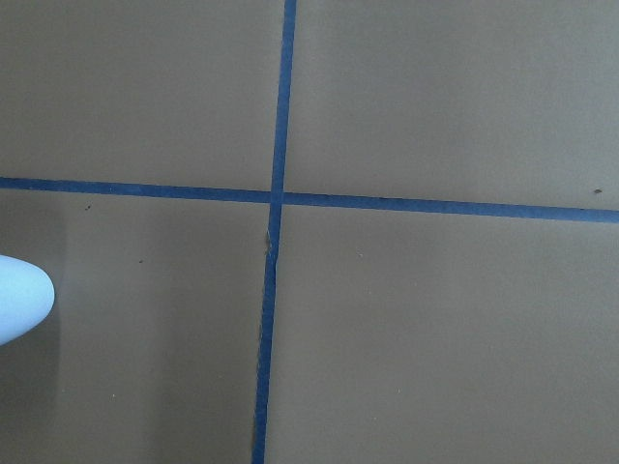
Q: In this picture, how far from the camera is the surface at (110,192)?
1. 207.4 cm
2. 66.4 cm
3. 117.4 cm
4. 37.6 cm
A: 4.
Q: Give me the range from the camera to the surface at (64,205).
1. 19.1 cm
2. 147.0 cm
3. 74.5 cm
4. 37.7 cm
A: 4.
Q: Estimate how far the surface at (86,426) lies from the surface at (489,401) in the physical scene.
1. 16.1 cm
2. 134.5 cm
3. 32.6 cm
4. 66.2 cm
A: 3.
Q: Depth to the surface at (255,357), please.
1. 72.6 cm
2. 36.3 cm
A: 2.
